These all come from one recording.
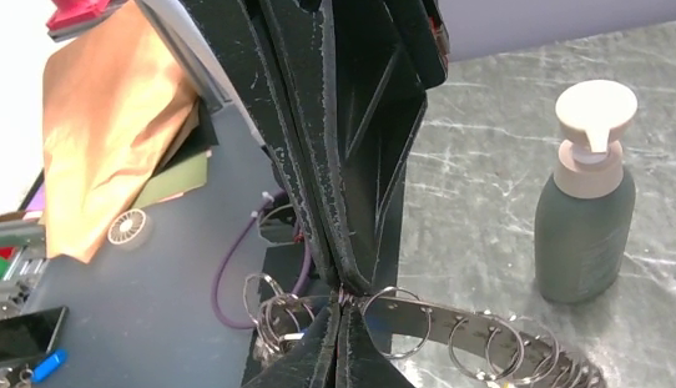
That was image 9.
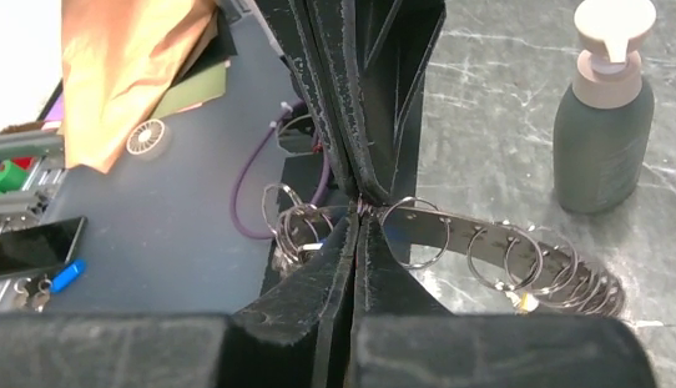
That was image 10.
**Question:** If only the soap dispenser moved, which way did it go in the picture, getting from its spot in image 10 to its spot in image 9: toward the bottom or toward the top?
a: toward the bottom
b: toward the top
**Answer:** a: toward the bottom

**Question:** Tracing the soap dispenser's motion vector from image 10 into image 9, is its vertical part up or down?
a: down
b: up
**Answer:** a: down

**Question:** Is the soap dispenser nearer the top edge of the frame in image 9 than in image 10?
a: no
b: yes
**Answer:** a: no

